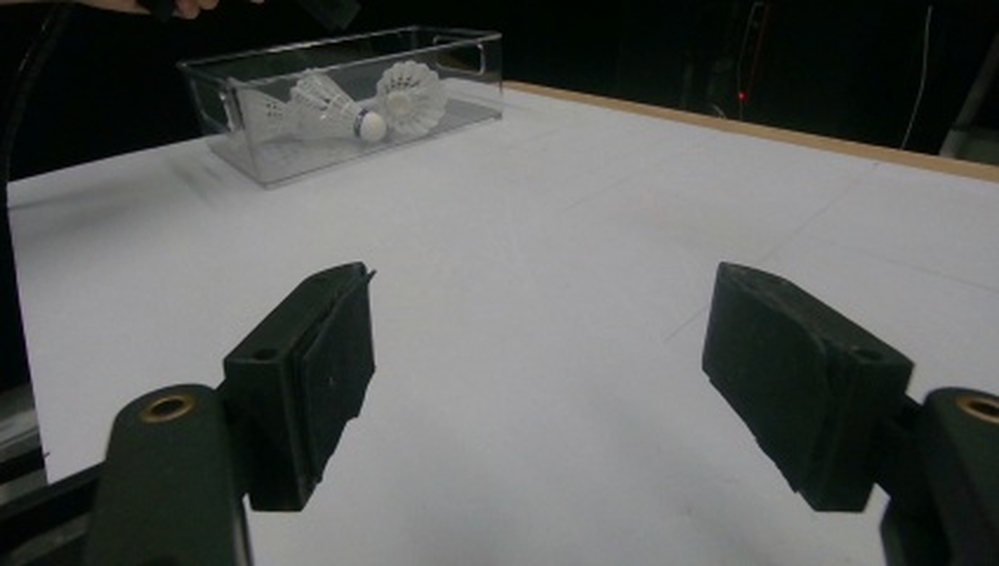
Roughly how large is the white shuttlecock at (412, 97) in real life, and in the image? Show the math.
Physical size ≈ 5.8 cm
Edges: (412, 62), (412, 133)
Size in the image = 133 − 62 = 71 px
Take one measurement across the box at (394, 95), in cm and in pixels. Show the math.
Physical size ≈ 26.6 cm
Edges: (204, 127), (499, 79)
Size in the image = √((499 − 204)² + (127 − 79)²) = 299 px
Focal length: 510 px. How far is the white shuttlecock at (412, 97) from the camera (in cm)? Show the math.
Distance = focal length × physical size / size in the image = 510 × 5.8 / 71 = 41.7 cm
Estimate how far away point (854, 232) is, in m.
0.289
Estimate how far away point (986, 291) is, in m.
0.236
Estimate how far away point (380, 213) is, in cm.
34.3
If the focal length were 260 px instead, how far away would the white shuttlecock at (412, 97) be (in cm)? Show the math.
Distance = focal length × physical size / size in the image = 260 × 5.8 / 71 = 21.2 cm
